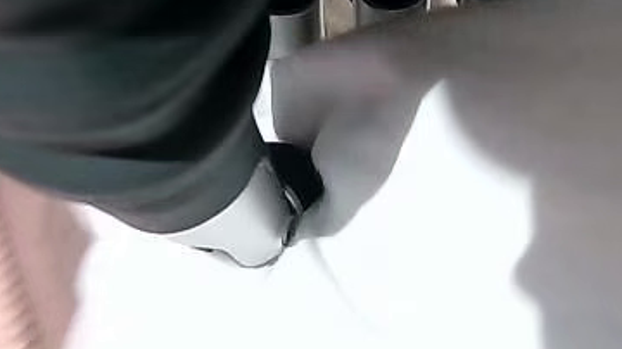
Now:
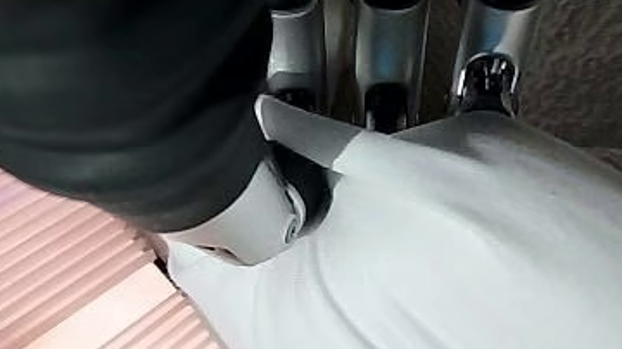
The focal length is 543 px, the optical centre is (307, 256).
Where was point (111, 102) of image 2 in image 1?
on the gripper
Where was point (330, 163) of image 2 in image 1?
moved
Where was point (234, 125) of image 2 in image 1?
on the gripper
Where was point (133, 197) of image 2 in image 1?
on the gripper
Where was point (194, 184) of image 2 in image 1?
on the gripper
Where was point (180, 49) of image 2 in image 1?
on the gripper
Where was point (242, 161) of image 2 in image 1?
on the gripper
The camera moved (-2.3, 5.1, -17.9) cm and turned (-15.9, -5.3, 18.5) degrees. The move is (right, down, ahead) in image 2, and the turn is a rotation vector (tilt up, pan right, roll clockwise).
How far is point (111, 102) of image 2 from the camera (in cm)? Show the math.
Same point in image 1: it moves with the camera, so can't triangulate
Depth ≈ 6.2 cm
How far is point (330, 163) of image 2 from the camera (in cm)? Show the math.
Same point in image 1: it moved, so can't triangulate
Depth ≈ 10.3 cm
